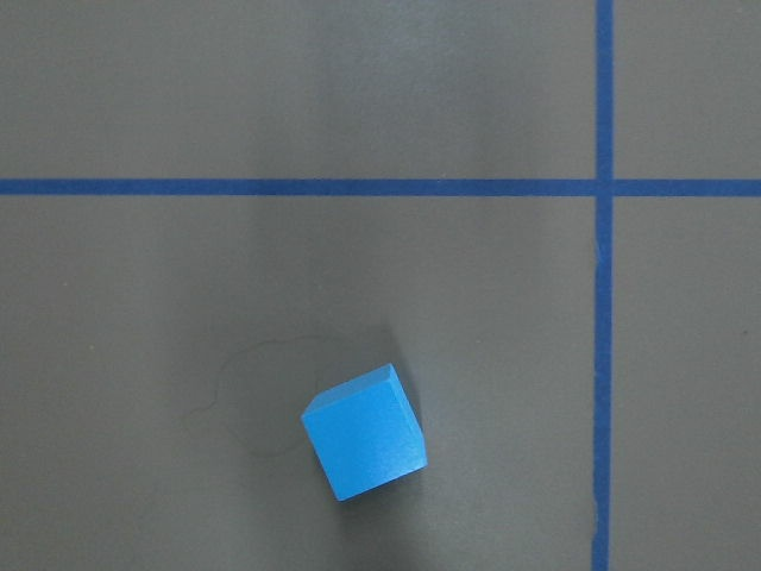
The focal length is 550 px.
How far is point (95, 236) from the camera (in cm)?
29.1
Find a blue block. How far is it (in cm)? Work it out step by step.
Location: (360, 422)
Endpoints: (316, 454), (413, 412)
Span in the image = sqrt((413 - 316)^2 + (454 - 412)^2) = 106 px
True span: about 4.6 cm
Depth = focal length * true span / span in the image = 550 * 4.6 / 106 = 23.9 cm
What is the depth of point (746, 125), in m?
0.274
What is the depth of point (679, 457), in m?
0.284
